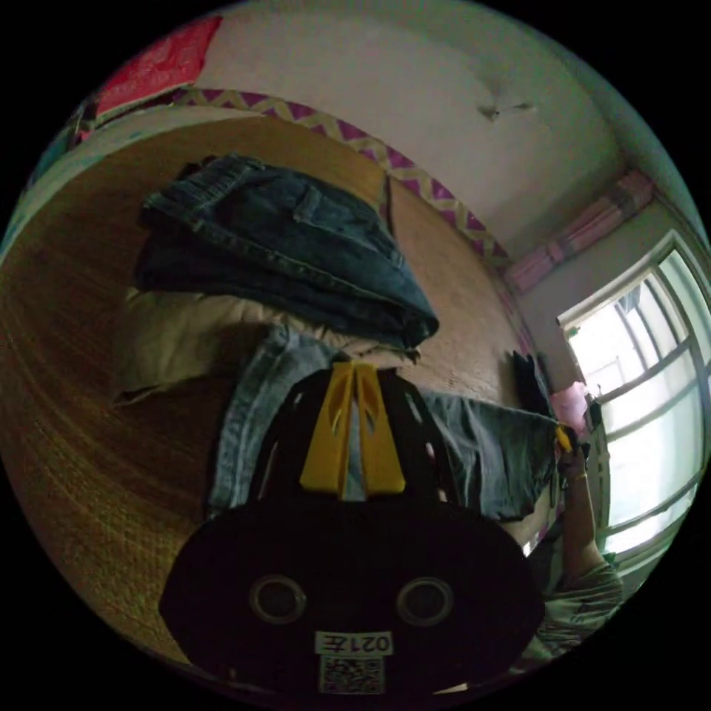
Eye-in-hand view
How far is the point at 341,292 from where the picture was taken, in centimetres? Format: JSON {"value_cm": 26.4}
Which is nearer to the camera, would you say: the point at 406,329 or the point at 295,233? Format: JSON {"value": "point at 295,233"}
What distance separates the point at 471,190 from the camera, in centimetres? Format: JSON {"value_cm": 136.3}
Could you work out the distance between the point at 341,292 and the point at 471,190, in centimetres? Format: JSON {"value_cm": 211.7}
How far into the scene is the point at 261,284, counting from the camera, in centimetres? Format: JSON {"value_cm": 21.1}
Estimate the true distance between the point at 438,374 and the point at 261,284. (Unit: centimetres) Format: JSON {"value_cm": 43.1}
Which of the point at 438,374 or the point at 404,338 is the shorter distance from the camera? Format: JSON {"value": "point at 404,338"}
How far apart are the point at 295,233 and the point at 404,338 in real space, point to point, in centimetres? Format: JSON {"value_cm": 23.9}
